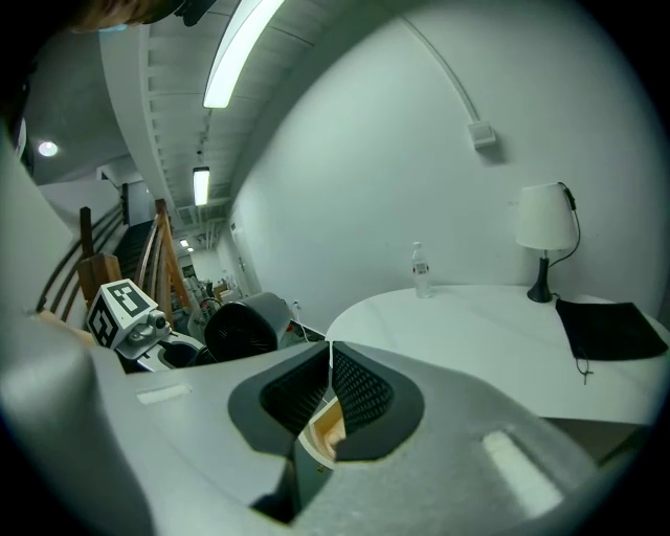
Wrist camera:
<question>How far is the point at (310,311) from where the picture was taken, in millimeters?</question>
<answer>about 1620 millimeters</answer>
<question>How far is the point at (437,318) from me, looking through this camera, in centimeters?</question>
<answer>about 44.7 centimeters</answer>
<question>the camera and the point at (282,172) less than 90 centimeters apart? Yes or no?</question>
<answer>no</answer>
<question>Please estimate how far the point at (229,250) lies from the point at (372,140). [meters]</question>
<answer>about 4.177 meters</answer>
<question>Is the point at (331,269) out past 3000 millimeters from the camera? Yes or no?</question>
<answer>no</answer>
